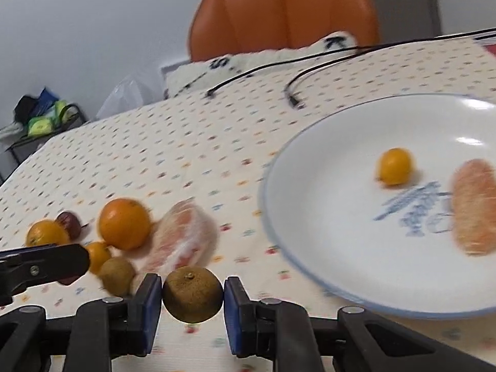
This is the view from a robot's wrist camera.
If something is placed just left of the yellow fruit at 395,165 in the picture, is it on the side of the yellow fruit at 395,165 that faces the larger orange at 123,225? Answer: yes
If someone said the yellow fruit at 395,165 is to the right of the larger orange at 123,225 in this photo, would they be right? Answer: yes
